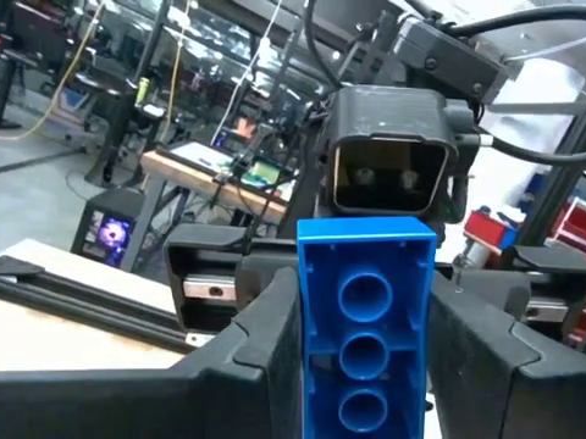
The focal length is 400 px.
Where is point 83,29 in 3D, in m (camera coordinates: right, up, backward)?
(-1.973, 1.799, -3.888)

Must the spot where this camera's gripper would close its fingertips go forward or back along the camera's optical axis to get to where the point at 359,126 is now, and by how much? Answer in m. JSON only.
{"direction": "forward", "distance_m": 0.040}

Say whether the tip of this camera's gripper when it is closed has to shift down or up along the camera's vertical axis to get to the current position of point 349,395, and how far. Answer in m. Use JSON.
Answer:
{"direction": "down", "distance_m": 0.023}

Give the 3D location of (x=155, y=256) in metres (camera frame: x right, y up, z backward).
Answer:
(-0.855, -0.234, -2.546)

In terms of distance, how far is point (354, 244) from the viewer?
9.2cm

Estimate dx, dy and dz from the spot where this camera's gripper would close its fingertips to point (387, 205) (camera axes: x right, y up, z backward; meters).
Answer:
(0.024, 0.026, -0.064)

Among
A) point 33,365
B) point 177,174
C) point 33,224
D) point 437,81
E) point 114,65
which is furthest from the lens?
point 114,65

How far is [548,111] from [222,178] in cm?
345.6

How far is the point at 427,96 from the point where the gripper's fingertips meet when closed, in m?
0.10

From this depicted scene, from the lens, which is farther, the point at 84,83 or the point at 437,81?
the point at 84,83

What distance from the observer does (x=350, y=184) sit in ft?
0.55

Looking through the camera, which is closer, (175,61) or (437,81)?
(437,81)

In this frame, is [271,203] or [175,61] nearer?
[271,203]

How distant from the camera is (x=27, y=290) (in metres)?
0.58

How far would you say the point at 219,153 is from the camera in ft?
8.81

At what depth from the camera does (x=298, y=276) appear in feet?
0.33

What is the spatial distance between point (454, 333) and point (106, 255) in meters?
2.29

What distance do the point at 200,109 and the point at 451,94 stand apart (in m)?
4.66

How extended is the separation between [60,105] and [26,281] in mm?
4957

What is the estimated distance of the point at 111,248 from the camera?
6.955 ft

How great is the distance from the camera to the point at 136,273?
2.18m

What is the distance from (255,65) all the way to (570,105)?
321.3cm

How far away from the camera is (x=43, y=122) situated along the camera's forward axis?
4764 mm

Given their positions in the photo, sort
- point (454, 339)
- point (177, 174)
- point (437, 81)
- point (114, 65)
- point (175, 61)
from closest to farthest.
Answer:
point (454, 339)
point (437, 81)
point (177, 174)
point (114, 65)
point (175, 61)

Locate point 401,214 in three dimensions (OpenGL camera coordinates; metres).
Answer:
(0.048, 0.002, -0.171)

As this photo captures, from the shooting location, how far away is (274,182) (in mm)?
2267

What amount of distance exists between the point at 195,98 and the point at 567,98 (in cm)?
391.0
